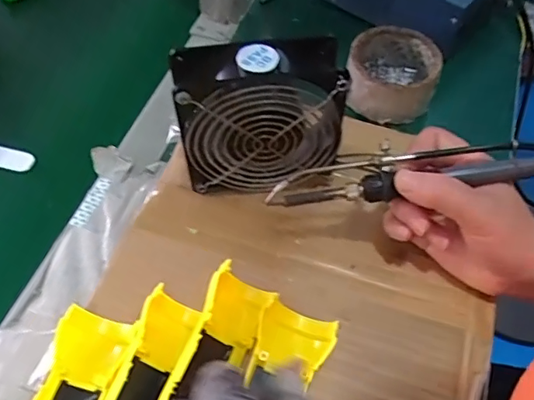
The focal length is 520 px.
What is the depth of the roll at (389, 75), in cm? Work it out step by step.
Edges: (395, 26), (395, 125)
Physical size ≈ 9.4 cm
Size in the image = 125 - 26 = 99 px
Depth = focal length * physical size / size in the image = 520 * 9.4 / 99 = 49.4 cm
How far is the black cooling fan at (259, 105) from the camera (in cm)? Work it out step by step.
Edges: (173, 98), (346, 98)
Physical size ≈ 13.3 cm
Size in the image = 346 - 173 = 173 px
Depth = focal length * physical size / size in the image = 520 * 13.3 / 173 = 40.0 cm
